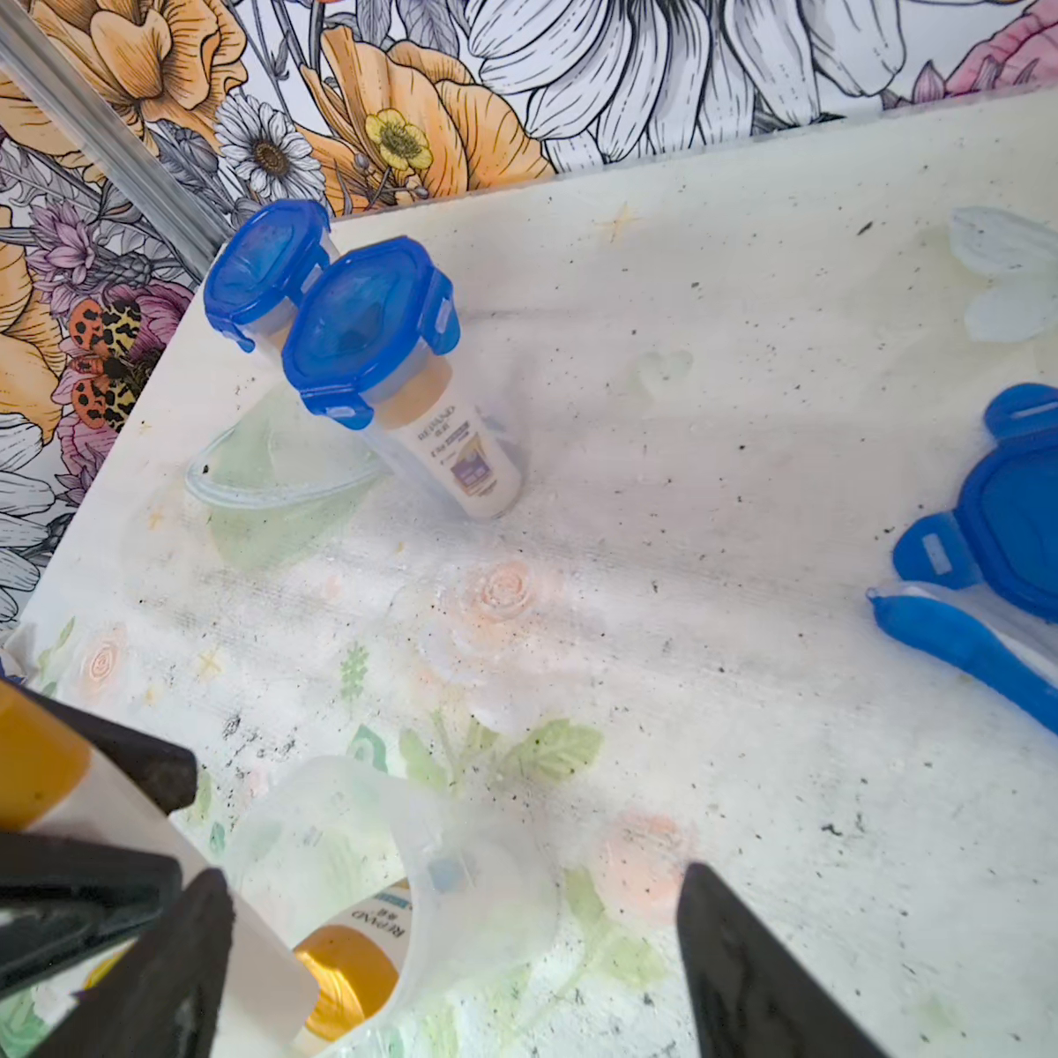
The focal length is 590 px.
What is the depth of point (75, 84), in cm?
63.8
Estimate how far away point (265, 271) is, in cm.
33.6
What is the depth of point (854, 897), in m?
0.231
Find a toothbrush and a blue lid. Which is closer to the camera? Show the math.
Toothbrush: at (927, 622), depth ≈ 24.3 cm
Blue lid: at (263, 270), depth ≈ 33.9 cm
Depths: 24.3 < 33.9
Closer to the camera: toothbrush
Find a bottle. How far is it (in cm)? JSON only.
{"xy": [374, 368], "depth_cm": 26.3}
